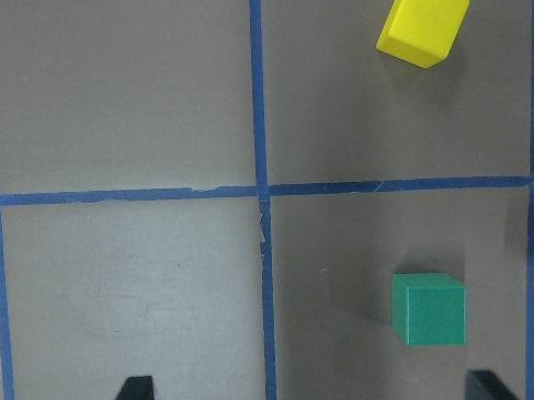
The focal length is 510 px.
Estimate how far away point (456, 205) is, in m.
0.454
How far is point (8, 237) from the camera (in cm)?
45.5
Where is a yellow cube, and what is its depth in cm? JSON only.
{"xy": [428, 13], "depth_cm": 38.8}
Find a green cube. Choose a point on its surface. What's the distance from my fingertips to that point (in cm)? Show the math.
Where the fingertips would meet: at (305, 384), depth ≈ 16.0 cm
Green cube: at (428, 299), depth ≈ 41.1 cm
Forward = object depth − fingertip depth = 41.1 − 16.0 = 25.1 cm
Right of the fingertips ≈ 11.8 cm
Down from the fingertips ≈ 2.3 cm
Straight-line distance = √(forward² + right² + down²) = √(25.1² + 11.8² + 2.3²) = 27.8 cm
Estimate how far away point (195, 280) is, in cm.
46.0
